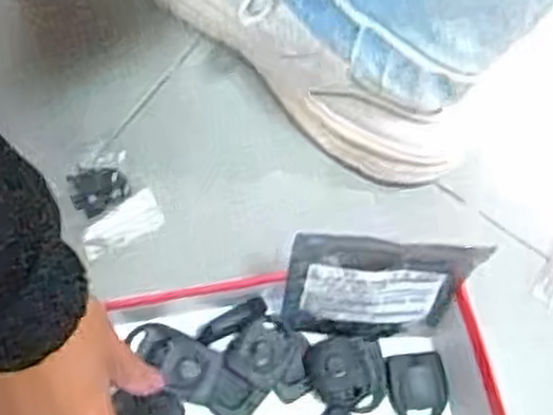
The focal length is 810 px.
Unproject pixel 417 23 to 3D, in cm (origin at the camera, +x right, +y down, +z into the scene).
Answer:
(6.5, -8.5, 37.4)

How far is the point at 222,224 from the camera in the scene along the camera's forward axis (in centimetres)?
48.0

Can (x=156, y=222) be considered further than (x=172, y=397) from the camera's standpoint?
Yes

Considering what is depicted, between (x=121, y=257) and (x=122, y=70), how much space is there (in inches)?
4.71

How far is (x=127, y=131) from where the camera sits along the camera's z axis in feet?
1.614

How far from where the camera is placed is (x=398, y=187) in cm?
49.4

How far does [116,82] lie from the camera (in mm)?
499

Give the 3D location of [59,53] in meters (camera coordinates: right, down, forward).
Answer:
(-0.137, -0.097, 0.507)

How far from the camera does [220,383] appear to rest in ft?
1.434

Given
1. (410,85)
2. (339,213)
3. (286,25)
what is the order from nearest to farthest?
(410,85) < (286,25) < (339,213)

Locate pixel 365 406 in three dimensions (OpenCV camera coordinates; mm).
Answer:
(49, 109, 447)

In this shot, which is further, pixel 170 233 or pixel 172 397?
pixel 170 233

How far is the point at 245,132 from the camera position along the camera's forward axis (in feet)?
1.634

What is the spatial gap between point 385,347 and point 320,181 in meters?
0.106

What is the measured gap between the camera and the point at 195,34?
0.511 m

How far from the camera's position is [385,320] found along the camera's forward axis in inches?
17.14

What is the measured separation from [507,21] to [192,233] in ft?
0.709

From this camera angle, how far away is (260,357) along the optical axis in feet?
1.455

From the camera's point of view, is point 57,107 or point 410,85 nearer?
point 410,85

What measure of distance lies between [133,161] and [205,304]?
99 millimetres

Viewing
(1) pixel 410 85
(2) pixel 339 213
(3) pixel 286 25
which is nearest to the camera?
(1) pixel 410 85

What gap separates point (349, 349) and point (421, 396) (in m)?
0.047

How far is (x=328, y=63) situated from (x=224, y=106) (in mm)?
89
